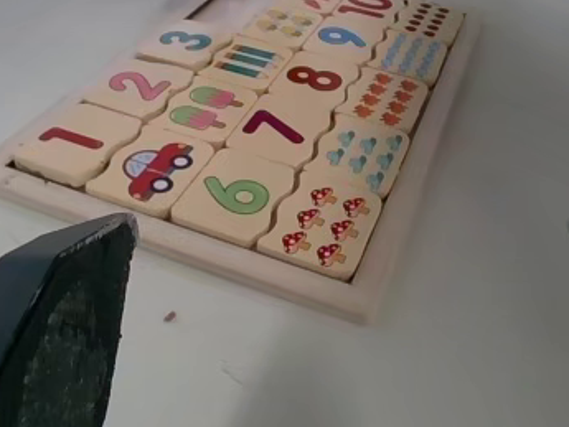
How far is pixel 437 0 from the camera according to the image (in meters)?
0.34

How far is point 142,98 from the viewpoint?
0.23m

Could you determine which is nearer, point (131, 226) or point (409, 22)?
point (131, 226)

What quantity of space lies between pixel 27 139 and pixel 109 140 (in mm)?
27

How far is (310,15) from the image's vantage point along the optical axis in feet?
0.96

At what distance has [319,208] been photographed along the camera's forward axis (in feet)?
0.65

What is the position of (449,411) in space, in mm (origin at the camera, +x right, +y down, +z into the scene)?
(38, 46, 153)

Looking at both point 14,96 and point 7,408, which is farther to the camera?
point 14,96

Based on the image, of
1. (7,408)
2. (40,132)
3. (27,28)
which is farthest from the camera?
(27,28)

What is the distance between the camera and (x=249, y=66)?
256 mm

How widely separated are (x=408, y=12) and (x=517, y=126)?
0.09 meters

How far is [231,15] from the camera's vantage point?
29.9 cm

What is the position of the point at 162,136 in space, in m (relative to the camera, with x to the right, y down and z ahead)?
(-0.041, -0.026, 0.218)

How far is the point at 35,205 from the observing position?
191 mm

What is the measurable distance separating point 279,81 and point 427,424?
0.14m

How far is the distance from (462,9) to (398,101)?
0.11m

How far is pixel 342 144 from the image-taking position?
0.22m

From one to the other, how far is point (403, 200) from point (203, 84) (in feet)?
0.29

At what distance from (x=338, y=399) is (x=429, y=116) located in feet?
0.42

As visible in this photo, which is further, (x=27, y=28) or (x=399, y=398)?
(x=27, y=28)

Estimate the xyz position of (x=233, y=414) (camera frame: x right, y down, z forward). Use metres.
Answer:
(-0.011, 0.045, 0.148)

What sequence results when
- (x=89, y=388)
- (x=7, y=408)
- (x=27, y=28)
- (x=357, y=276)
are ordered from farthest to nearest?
(x=27, y=28)
(x=357, y=276)
(x=89, y=388)
(x=7, y=408)

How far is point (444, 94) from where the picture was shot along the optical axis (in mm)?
256
